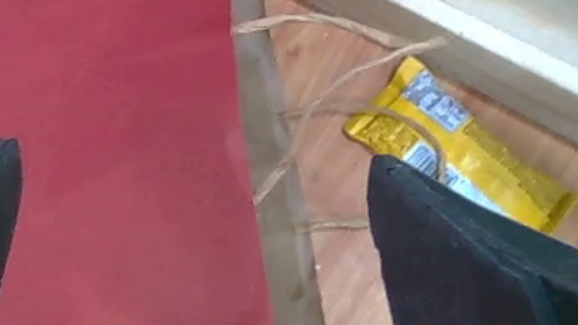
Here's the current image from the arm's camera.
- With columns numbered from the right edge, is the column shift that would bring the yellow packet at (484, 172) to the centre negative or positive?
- Positive
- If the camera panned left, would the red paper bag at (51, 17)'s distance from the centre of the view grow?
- No
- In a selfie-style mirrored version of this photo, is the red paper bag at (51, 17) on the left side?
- No
